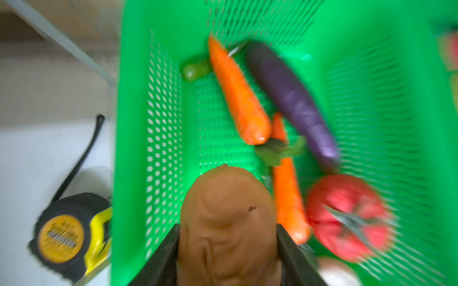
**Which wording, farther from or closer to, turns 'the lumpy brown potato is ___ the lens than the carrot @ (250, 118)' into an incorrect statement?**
farther from

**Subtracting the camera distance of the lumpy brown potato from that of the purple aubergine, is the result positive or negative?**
positive

